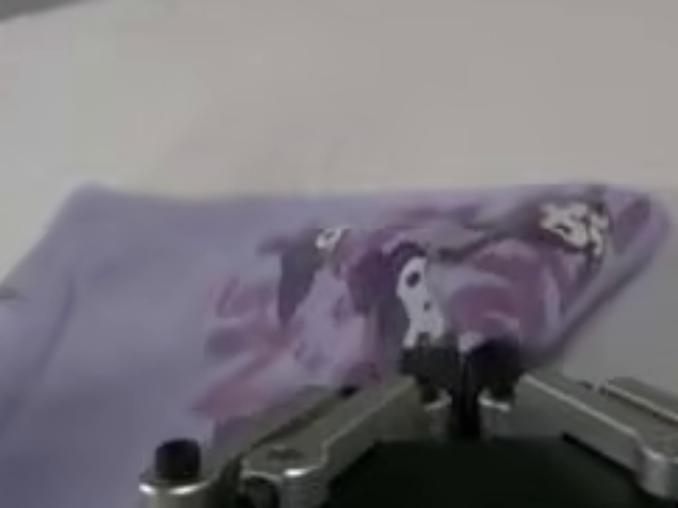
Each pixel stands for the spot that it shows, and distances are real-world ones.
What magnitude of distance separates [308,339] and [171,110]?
0.242 m

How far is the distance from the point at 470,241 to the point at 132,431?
140mm

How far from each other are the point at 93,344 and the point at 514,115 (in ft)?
0.652

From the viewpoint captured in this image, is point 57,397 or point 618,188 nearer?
point 618,188

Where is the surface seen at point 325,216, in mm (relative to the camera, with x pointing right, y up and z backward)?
(-4, 16, -387)

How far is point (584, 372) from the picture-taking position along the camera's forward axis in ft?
0.892

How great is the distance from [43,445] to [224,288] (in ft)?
0.287

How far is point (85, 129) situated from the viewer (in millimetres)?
571

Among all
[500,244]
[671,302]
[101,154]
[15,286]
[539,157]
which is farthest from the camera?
[101,154]

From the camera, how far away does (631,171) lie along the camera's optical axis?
1.060 feet

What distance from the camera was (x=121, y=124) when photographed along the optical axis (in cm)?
55.2

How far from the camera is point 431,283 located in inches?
12.35

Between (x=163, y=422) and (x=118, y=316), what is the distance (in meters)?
0.079

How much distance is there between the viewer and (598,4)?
1.361 ft

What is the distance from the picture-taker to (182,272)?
0.409m

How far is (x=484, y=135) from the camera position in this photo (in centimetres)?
38.3

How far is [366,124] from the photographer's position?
0.430 meters

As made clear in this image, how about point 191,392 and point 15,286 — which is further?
point 15,286

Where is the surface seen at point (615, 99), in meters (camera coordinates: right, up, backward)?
(0.111, 0.062, -0.359)

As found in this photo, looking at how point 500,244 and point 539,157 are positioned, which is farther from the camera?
point 539,157

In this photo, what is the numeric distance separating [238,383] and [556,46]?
0.203 m

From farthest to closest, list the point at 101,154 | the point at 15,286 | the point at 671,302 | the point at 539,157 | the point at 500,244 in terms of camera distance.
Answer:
the point at 101,154 > the point at 15,286 > the point at 539,157 > the point at 500,244 > the point at 671,302

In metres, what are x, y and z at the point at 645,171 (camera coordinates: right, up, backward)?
(0.111, 0.030, -0.321)
